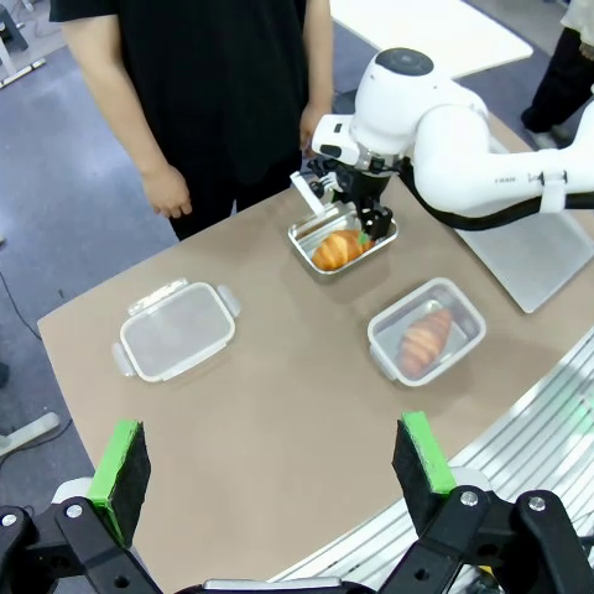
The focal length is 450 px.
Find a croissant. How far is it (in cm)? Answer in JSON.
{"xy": [337, 248], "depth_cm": 78.5}
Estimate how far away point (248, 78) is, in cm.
68.8
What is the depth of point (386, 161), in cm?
58.5
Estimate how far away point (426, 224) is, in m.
0.867
